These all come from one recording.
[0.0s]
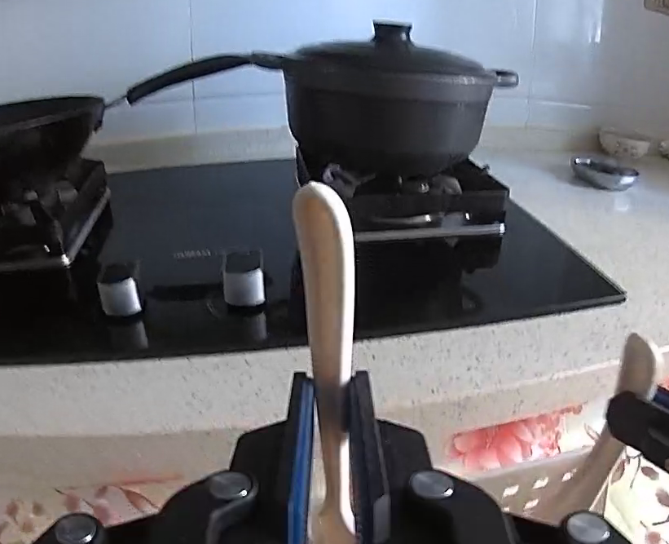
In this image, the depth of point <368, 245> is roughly 50.8 cm.
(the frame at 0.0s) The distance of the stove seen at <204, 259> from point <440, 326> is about 23.2 cm.
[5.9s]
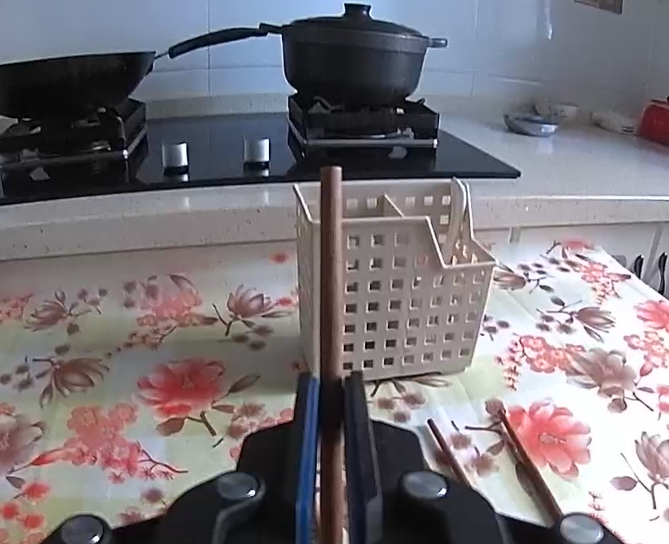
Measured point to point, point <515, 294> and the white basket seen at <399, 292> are 24.5 cm apart.
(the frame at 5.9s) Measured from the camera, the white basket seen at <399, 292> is 37.0 cm away.
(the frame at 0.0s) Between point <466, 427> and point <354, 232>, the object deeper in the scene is point <354, 232>.
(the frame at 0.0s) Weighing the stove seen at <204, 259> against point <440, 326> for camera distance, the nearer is point <440, 326>.
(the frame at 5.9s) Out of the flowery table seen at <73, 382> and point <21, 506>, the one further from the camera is the flowery table seen at <73, 382>.
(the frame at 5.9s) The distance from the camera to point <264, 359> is 43.7 cm.
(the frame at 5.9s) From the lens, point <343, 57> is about 67.0 cm away.
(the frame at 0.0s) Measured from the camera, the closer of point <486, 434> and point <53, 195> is point <486, 434>.
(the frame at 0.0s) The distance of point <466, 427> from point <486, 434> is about 6.3 cm.
